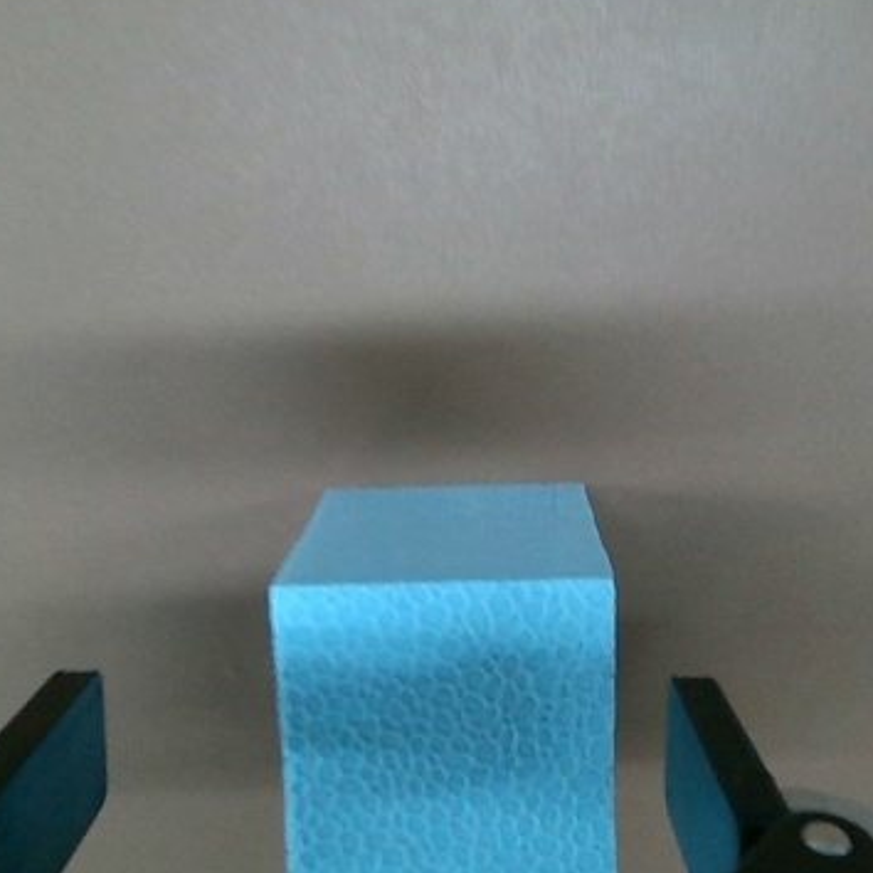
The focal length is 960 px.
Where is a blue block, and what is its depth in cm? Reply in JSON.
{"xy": [445, 617], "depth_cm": 16.5}
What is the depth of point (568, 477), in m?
0.226
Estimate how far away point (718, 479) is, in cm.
22.5
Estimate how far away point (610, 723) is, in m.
0.164
